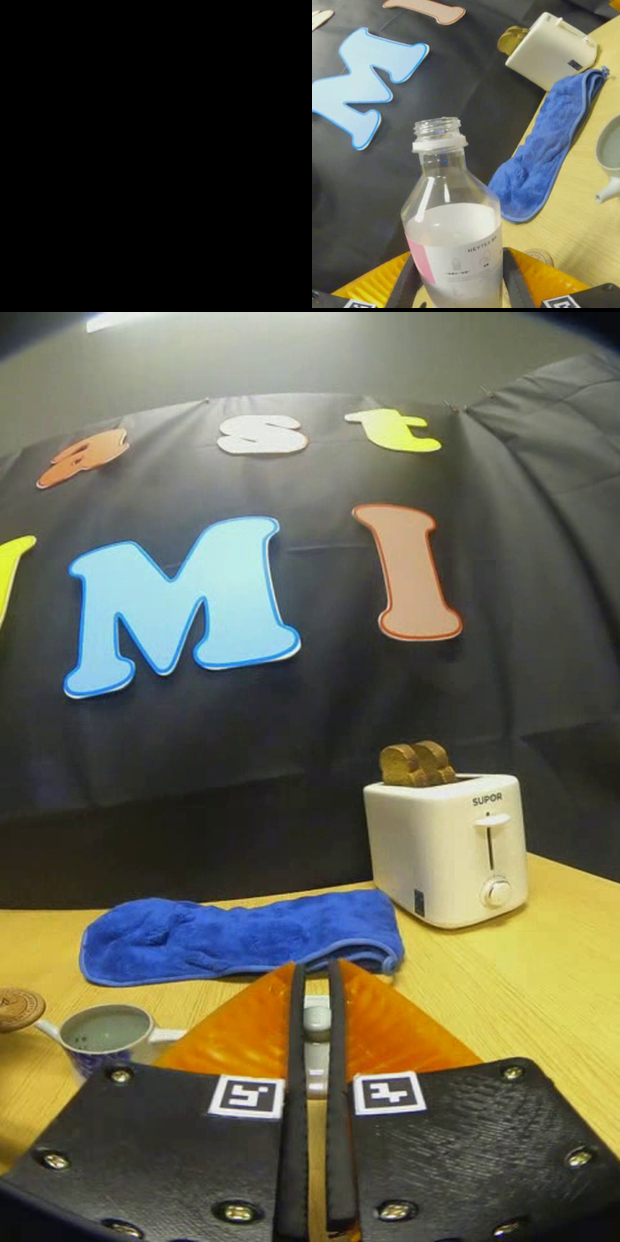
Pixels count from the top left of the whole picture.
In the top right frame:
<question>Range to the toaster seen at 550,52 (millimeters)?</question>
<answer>443</answer>
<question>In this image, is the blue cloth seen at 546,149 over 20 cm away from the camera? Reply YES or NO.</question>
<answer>YES</answer>
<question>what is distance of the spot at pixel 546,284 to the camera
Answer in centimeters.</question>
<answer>7.8</answer>
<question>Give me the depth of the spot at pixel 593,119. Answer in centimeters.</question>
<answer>31.7</answer>
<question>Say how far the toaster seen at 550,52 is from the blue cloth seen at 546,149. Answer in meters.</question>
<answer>0.316</answer>
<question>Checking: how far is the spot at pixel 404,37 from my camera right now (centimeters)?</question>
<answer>54.5</answer>
